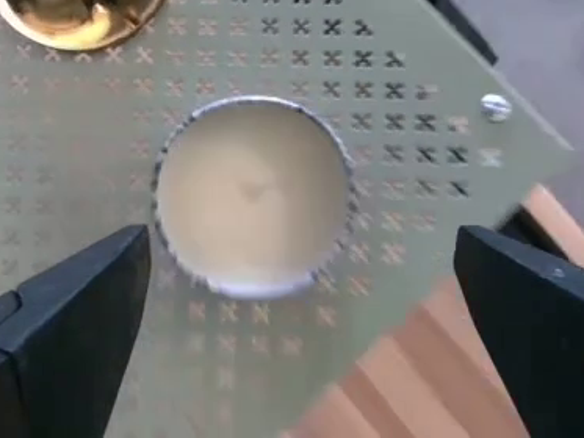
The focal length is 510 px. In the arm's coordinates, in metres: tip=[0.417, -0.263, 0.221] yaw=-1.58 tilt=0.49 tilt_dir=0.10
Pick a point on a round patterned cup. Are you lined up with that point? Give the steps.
Round patterned cup: at (252, 182)
Where the gripper would land: (310, 237)
Offset right in the image: about -0.017 m
Offset up in the image: about 0.017 m
Image right, in the arm's axes = (cos(yaw), sin(yaw)) = (cos(-1.58), sin(-1.58)) = (-0.009, -1.000)
Image up, in the arm's axes = (-sin(yaw), cos(yaw)) = (1.000, -0.009)
Move = offset right * image right + offset up * image up = -0.017 * (-0.009, -1.000) + 0.017 * (1.000, -0.009) = (0.017, 0.017) m
Target = tip + move = (0.417, -0.263) + (0.017, 0.017) = (0.434, -0.246) m
Distance to move = sqrt(0.017^2 + 0.017^2) = 0.024 m
Lined up (within 0.02 m)? 0.024 >= 0.02, so no
